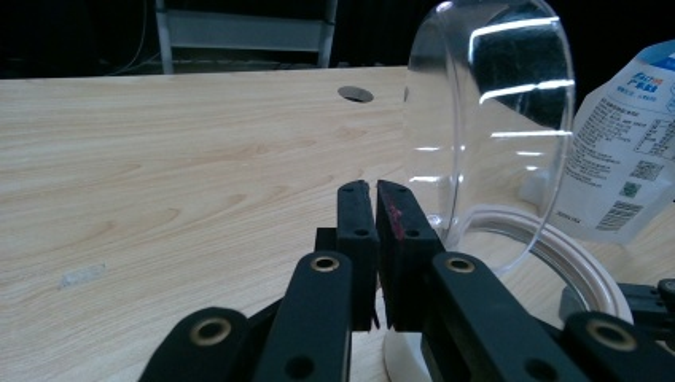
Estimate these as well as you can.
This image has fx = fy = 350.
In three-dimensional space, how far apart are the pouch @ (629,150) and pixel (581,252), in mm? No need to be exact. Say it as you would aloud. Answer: One hundred ninety-eight millimetres.
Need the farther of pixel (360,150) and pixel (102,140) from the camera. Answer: Pixel (360,150).
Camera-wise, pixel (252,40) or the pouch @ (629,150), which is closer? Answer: The pouch @ (629,150).
